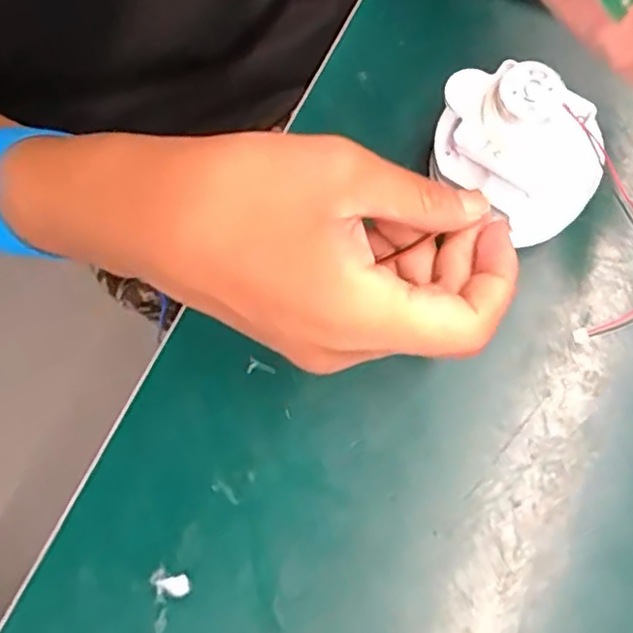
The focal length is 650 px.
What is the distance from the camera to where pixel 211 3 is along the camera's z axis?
29.4 cm

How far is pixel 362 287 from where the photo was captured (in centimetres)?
19.6

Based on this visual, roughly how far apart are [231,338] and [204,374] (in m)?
0.018

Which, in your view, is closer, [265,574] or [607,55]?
[607,55]

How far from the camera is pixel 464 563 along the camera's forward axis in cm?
27.8

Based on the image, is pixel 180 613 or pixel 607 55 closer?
pixel 607 55

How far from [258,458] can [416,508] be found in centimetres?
6.7

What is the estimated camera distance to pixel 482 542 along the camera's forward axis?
27.8 centimetres

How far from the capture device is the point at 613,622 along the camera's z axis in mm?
266

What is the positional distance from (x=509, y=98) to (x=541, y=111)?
0.012 m

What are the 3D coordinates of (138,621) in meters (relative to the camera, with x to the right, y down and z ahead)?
(-0.062, 0.105, 0.293)

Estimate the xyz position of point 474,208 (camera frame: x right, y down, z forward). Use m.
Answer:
(0.059, -0.041, 0.233)

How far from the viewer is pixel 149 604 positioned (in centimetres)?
29.3

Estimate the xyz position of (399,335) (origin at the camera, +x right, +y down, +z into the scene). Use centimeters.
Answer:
(2.6, 0.3, 20.1)

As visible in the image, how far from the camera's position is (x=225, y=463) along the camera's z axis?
0.977ft

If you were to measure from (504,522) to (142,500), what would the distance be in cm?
14.4

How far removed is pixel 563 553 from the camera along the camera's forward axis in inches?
10.78

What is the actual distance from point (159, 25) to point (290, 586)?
0.243 meters

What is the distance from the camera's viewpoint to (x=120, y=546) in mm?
298

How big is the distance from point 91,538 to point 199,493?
1.70 inches

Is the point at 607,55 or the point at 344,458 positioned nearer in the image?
the point at 607,55
